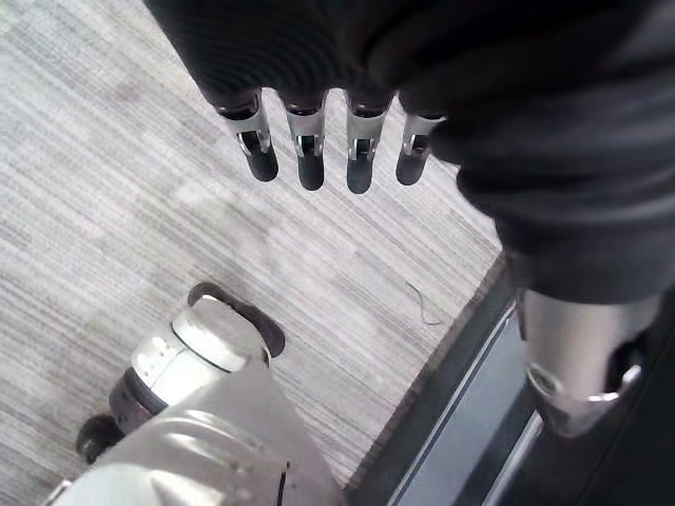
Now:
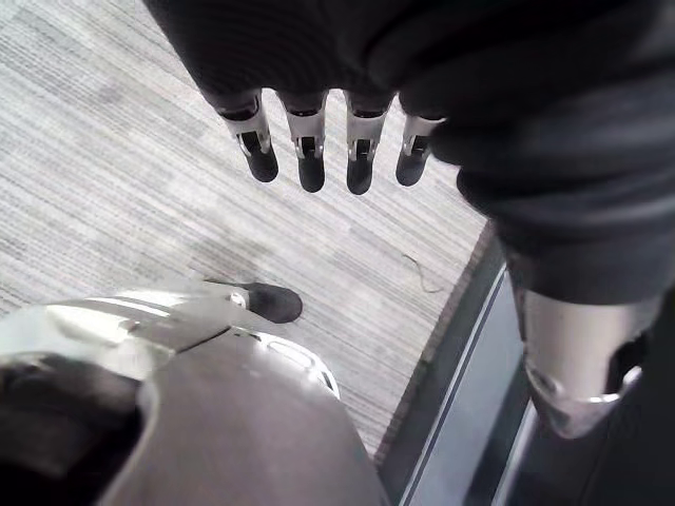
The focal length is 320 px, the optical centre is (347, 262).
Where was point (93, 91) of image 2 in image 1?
[110, 87]
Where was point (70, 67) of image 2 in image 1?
[88, 61]
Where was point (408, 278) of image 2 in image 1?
[409, 308]
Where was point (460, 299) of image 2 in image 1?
[459, 334]
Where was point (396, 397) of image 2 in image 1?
[379, 424]
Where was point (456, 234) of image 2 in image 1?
[463, 267]
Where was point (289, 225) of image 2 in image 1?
[294, 241]
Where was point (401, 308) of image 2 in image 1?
[397, 336]
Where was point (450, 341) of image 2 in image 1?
[443, 376]
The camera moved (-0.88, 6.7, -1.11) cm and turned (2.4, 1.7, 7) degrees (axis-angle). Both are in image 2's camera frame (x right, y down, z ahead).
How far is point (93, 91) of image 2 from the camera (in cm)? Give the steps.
In image 1: (110, 87)
Lens distortion: small
Without the rotation = (110, 87) rotated by (-2.4, -1.7, -7) degrees = (81, 131)
Parallax in y = 131 - 91 = 40 px
Pixels from centre = 131 - 262 = -131 px
Depth = (focal length × move down - pixels from centre × move ahead) / parallax = (320 × 6.7 - (-131) × (-1.11)) / 40 = (2144 - 145.41) / 40 = 1998.59 / 40 = 50.0 cm
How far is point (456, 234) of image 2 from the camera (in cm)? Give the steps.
In image 1: (463, 267)
Lens distortion: small
Without the rotation = (463, 267) rotated by (-2.4, -1.7, -7) degrees = (453, 267)
Parallax in y = 267 - 234 = 33 px
Pixels from centre = 267 - 262 = 5 px
Depth = (focal length × move down - pixels from centre × move ahead) / parallax = (320 × 6.7 - 5 × (-1.11)) / 33 = (2144 - (-5.55)) / 33 = 2149.55 / 33 = 65.1 cm
